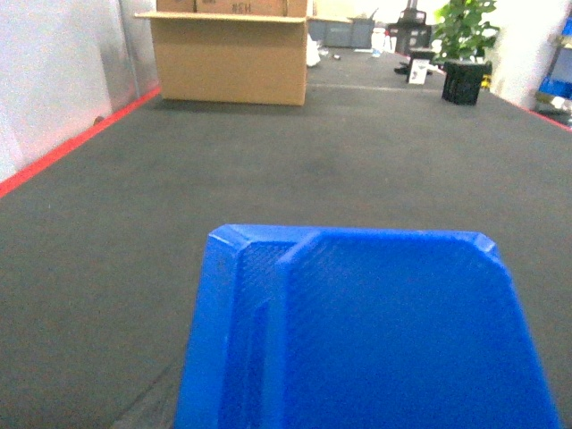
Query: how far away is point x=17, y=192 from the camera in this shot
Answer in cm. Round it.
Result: 60 cm.
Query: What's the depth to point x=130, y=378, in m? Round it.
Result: 0.32 m.
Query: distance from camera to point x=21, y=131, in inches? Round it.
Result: 27 in.
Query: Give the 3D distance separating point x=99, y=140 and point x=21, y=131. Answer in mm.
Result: 160 mm.
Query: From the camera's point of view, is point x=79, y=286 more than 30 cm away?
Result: Yes.
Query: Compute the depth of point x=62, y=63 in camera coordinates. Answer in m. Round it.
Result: 0.80 m.
